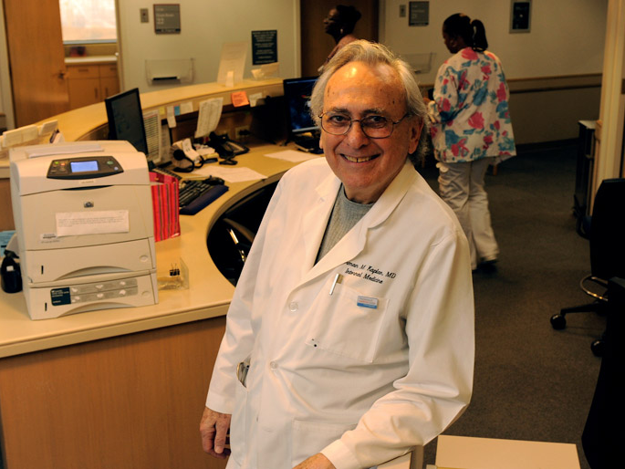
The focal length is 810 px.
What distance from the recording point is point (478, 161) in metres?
4.85

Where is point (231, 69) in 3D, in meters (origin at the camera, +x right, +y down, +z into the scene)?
(-0.50, -1.01, 4.99)

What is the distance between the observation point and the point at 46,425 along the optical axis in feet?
7.68

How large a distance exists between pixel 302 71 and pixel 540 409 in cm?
494

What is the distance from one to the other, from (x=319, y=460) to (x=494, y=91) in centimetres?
365

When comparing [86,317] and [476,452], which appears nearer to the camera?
[476,452]

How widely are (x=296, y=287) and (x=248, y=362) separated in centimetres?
35

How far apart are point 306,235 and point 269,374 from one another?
0.95 ft

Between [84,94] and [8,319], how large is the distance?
607cm

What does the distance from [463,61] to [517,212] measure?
200cm

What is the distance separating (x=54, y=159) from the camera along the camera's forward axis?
234 centimetres

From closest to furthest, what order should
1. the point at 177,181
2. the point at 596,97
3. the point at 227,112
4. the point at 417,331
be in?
the point at 417,331 < the point at 177,181 < the point at 227,112 < the point at 596,97

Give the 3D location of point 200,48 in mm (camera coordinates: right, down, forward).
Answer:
(-930, -1545, 6761)

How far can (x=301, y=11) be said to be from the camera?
24.4 ft

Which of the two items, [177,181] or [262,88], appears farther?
[262,88]

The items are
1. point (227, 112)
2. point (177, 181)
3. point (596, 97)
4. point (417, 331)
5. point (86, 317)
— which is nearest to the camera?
point (417, 331)

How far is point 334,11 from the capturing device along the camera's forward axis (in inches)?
214

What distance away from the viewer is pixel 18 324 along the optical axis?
7.61ft

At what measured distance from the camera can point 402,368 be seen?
5.10 feet

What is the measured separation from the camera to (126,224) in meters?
2.30

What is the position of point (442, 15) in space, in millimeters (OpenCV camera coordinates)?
(1246, -2108, 7677)

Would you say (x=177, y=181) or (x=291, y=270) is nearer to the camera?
(x=291, y=270)

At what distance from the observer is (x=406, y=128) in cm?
157
